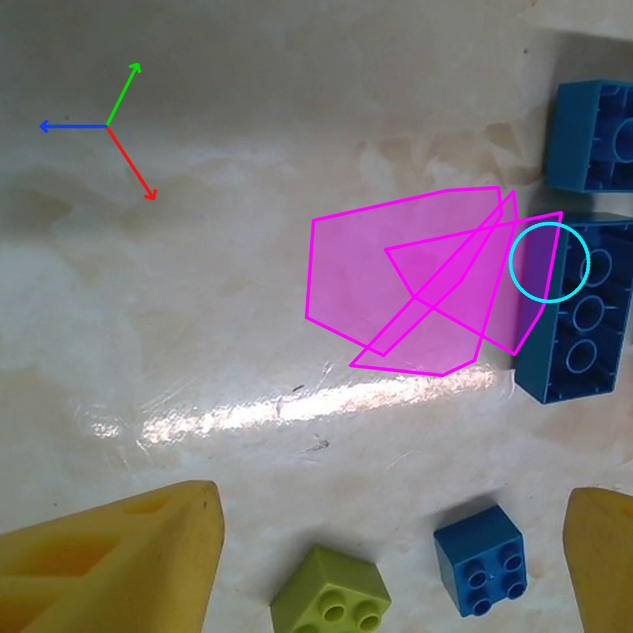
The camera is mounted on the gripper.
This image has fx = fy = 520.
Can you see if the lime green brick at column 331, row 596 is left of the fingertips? yes
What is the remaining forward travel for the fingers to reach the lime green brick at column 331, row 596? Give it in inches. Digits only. 2.0
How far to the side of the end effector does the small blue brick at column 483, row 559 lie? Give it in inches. 1.4 to the right
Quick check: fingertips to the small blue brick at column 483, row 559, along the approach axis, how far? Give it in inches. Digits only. 2.9
